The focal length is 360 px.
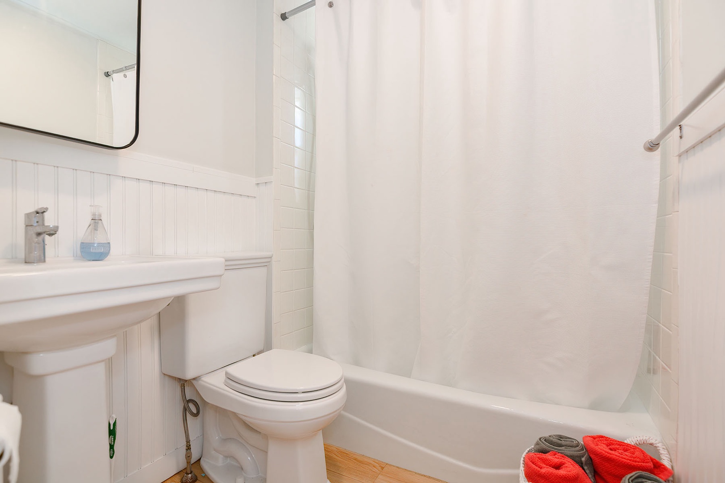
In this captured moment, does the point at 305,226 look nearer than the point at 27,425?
No

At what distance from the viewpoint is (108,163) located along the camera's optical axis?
45.1 inches

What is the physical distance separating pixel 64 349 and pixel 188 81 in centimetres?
107

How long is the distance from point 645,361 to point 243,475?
147 centimetres

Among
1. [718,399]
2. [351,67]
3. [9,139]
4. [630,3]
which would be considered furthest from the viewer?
[351,67]

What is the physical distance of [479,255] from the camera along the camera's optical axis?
130 centimetres

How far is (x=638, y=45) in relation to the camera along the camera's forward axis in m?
1.10

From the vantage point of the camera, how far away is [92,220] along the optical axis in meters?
1.04

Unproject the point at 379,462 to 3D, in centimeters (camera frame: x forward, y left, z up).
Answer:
(139, -7, -86)

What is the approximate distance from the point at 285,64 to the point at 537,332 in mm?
1570

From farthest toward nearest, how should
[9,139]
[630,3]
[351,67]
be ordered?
1. [351,67]
2. [630,3]
3. [9,139]

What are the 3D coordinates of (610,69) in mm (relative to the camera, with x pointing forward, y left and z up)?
(1129, -785, 546)

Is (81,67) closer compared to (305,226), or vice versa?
(81,67)

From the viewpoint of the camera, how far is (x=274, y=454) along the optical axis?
114 cm

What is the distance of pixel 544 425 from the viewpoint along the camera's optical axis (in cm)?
112

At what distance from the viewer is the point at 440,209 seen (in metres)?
1.38

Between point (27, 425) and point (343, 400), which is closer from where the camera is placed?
point (27, 425)

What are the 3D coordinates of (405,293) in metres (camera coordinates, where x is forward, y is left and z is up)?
(1.51, -0.18, -0.22)

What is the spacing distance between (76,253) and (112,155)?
13.0 inches

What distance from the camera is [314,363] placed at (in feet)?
4.09

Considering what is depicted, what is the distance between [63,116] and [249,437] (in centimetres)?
118

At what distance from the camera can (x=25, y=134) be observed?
3.17 feet

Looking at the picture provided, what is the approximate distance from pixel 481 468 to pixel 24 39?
1.88 m
